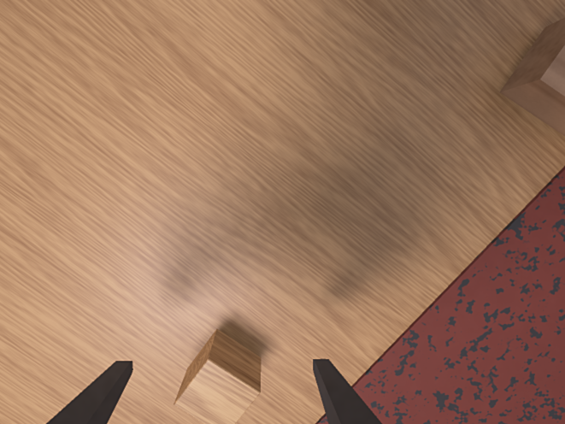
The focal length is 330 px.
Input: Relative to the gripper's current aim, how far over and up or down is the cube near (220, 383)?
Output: Left by 0.1 inches; down by 0.7 inches.
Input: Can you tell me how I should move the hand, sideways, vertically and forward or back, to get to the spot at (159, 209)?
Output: Left by 1.4 inches; up by 2.6 inches; forward by 1.7 inches.
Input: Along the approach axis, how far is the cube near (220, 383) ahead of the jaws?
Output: 0.4 inches.
